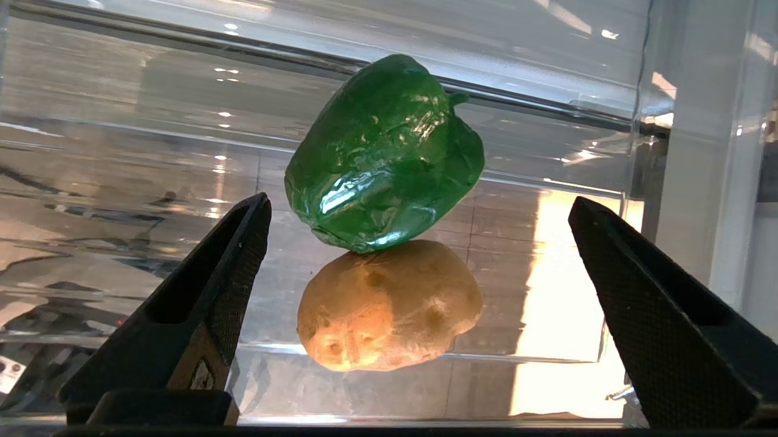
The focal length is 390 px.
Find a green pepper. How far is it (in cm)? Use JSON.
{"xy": [385, 167], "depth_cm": 15.9}
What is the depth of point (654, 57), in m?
0.271
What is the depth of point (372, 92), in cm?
15.7
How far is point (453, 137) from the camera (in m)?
0.161
